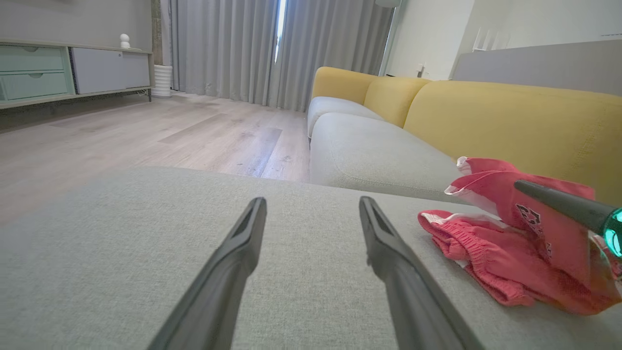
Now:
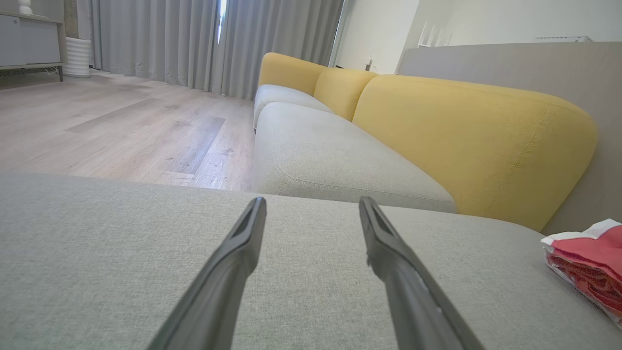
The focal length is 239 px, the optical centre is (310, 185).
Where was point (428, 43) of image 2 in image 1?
[484, 47]
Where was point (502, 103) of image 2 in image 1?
[559, 105]
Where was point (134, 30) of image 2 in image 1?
[205, 56]
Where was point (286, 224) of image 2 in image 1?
[352, 204]
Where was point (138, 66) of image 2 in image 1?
[208, 86]
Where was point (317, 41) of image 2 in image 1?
[367, 52]
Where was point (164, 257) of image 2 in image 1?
[276, 215]
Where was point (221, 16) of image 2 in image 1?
[278, 37]
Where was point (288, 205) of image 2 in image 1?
[351, 193]
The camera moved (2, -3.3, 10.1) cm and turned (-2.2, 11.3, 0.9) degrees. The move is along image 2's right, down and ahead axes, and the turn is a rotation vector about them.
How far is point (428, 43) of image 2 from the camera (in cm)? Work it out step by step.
In image 1: (484, 47)
Lens distortion: too large to triangulate
Depth by eye ≈ 160.0 cm
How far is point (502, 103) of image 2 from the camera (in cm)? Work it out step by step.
In image 1: (559, 105)
Lens distortion: too large to triangulate
Depth by eye ≈ 66.7 cm
